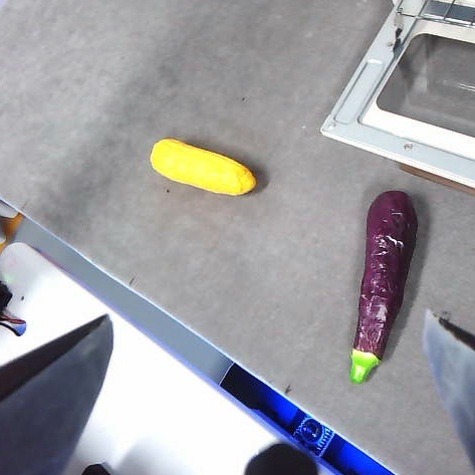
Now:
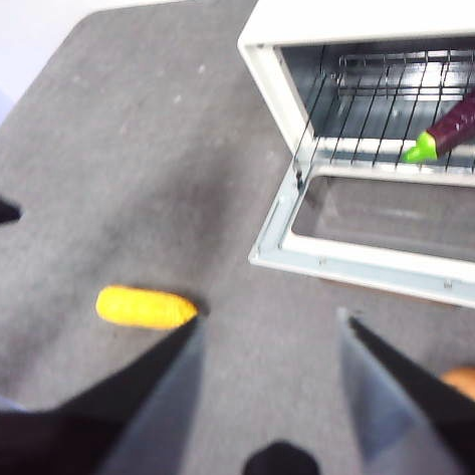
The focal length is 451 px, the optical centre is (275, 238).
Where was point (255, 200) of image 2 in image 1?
[336, 58]
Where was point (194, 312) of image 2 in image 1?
[252, 181]
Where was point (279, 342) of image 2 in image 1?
[340, 228]
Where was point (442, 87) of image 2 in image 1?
out of view
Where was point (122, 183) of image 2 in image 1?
[184, 18]
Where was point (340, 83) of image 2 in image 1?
out of view
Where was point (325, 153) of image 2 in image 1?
[438, 6]
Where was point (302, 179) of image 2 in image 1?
[401, 38]
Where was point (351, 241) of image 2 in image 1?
[445, 125]
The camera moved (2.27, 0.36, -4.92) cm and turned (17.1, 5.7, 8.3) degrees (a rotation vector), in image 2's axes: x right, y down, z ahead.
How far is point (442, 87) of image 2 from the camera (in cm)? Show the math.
Same point in image 1: out of view, so can't triangulate
Depth: about 51.8 cm
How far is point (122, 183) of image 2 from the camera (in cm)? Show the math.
Same point in image 1: (184, 18)
Lens distortion: small
With the camera's turn undone = (184, 18) rotated by (-17.1, -5.7, -8.3) degrees = (126, 181)
Shift in x = 126 - 122 = 4 px, too small to triangulate
Depth: about 69.4 cm
